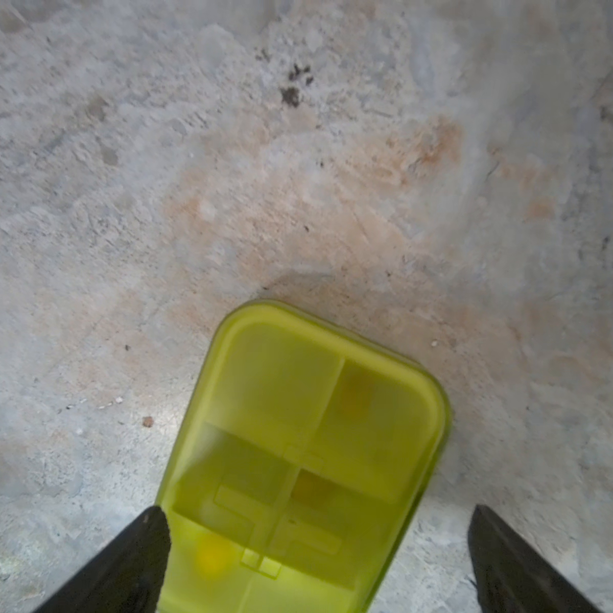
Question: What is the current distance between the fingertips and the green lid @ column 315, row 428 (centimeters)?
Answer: 2.3

